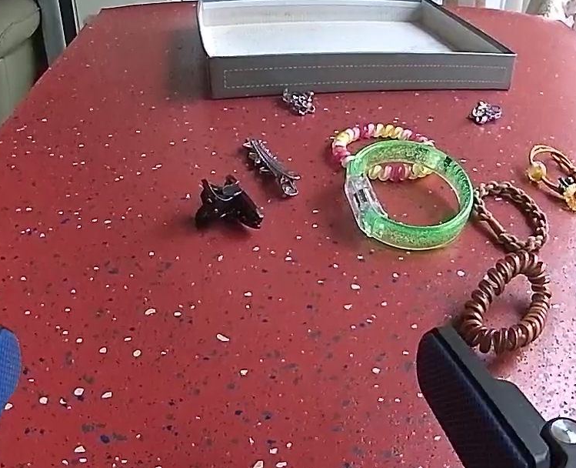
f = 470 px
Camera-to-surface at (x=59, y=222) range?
25.7 cm
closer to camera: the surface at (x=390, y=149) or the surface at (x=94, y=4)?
the surface at (x=390, y=149)
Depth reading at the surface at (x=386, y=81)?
38.7 cm
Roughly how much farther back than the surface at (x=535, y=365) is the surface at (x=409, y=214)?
7.9 cm
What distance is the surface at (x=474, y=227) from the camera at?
26.4 cm
